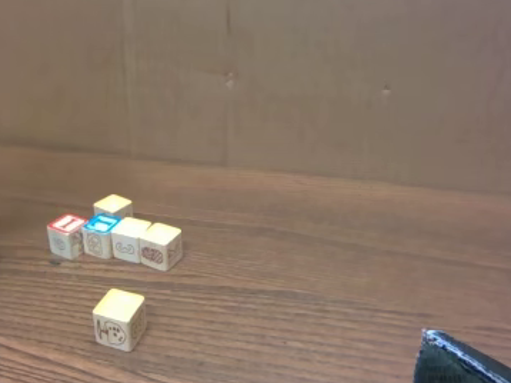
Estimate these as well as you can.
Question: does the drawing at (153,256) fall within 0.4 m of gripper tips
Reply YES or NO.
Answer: YES

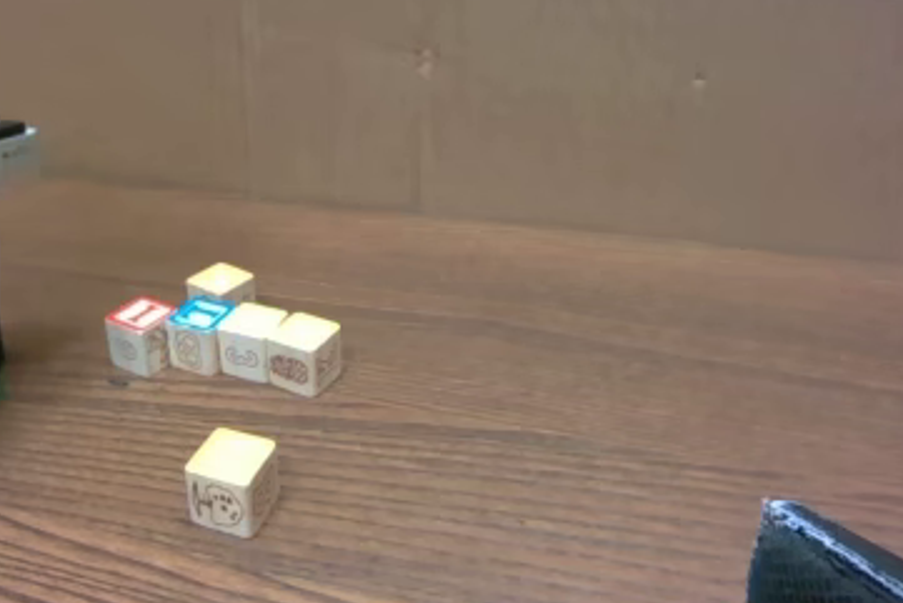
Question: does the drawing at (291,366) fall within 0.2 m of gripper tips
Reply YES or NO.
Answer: NO

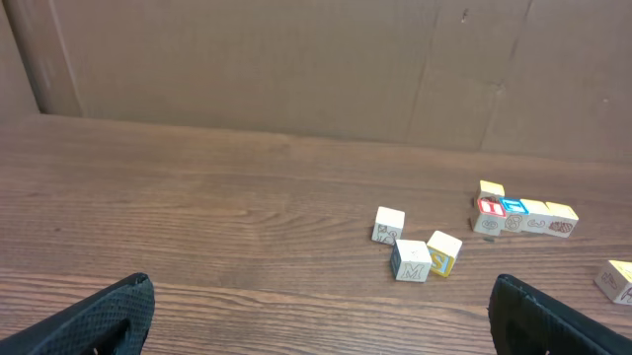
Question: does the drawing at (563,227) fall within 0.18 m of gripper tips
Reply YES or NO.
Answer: NO

